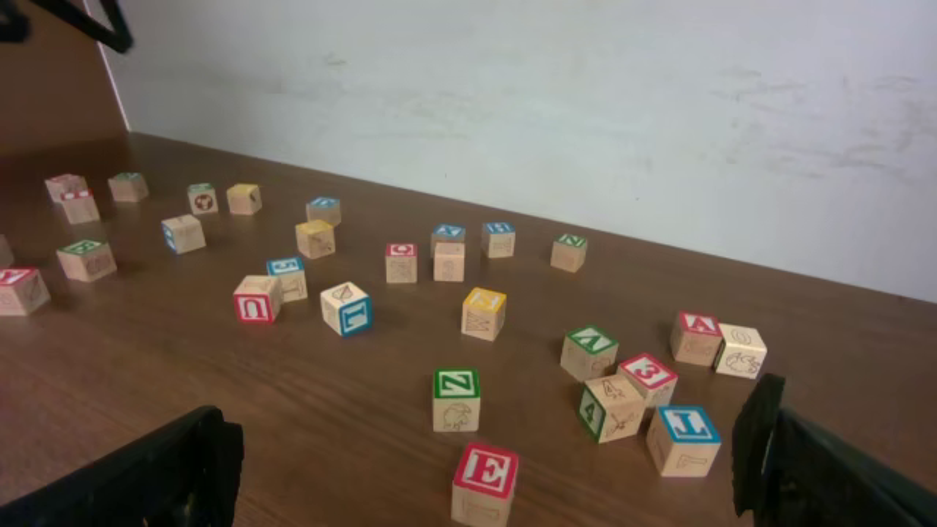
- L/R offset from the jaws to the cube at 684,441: right: 13.1 cm
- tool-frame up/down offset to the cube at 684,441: down: 14.4 cm
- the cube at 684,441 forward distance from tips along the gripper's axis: 14.2 cm
